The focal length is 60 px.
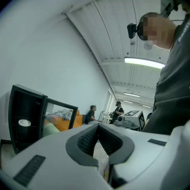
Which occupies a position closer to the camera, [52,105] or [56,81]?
[52,105]

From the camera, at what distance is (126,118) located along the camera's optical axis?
0.559 feet

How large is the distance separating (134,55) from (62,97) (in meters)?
2.351

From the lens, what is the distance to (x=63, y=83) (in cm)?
114.9

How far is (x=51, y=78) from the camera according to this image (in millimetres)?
904

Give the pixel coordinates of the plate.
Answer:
(24, 123)

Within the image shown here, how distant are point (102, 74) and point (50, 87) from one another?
2180 mm

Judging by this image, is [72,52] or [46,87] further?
[72,52]

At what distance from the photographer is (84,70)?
1583mm

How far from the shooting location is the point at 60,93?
1127mm

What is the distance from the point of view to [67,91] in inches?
50.13

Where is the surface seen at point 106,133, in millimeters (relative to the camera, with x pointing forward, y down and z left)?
(80, 62, -18)

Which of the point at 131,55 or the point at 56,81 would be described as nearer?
the point at 56,81

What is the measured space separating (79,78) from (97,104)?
1.525 meters

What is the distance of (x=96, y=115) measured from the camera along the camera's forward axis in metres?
2.776

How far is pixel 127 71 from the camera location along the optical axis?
2.093 m

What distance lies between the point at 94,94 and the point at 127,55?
1858 millimetres

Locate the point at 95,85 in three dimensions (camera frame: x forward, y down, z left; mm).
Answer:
(2188, -390, -6)
